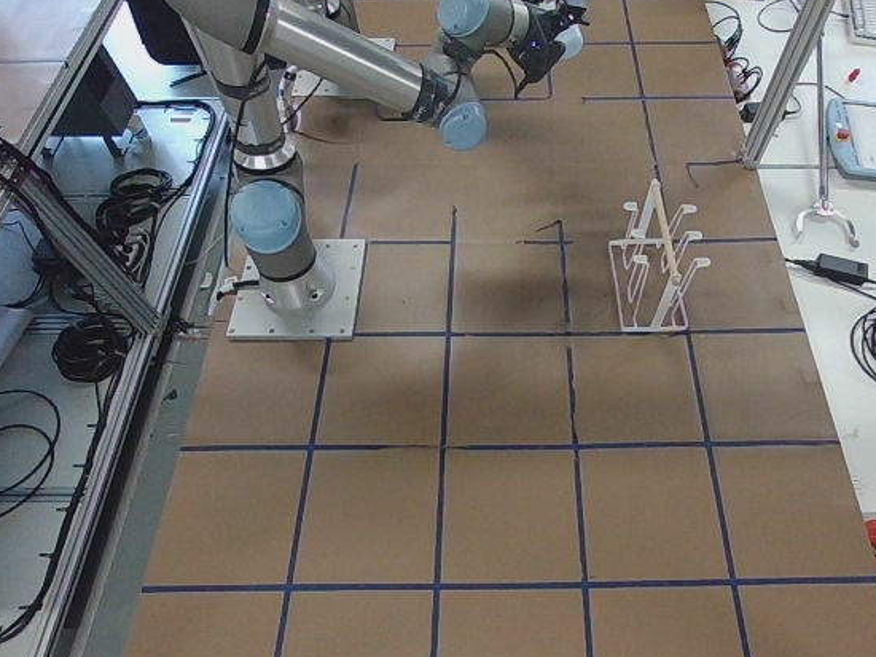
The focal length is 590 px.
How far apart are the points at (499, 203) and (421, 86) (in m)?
0.492
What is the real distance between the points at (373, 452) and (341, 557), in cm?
18.6
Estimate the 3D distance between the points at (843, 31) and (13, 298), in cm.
283.8
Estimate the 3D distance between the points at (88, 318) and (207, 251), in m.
0.518
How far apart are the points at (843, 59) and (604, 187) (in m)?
0.966
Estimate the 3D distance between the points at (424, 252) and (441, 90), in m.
0.432
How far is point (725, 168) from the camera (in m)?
1.397
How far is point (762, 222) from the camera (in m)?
1.321
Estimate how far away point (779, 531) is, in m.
0.979
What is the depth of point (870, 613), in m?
0.914
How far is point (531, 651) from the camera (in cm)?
89.4
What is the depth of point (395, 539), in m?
0.981
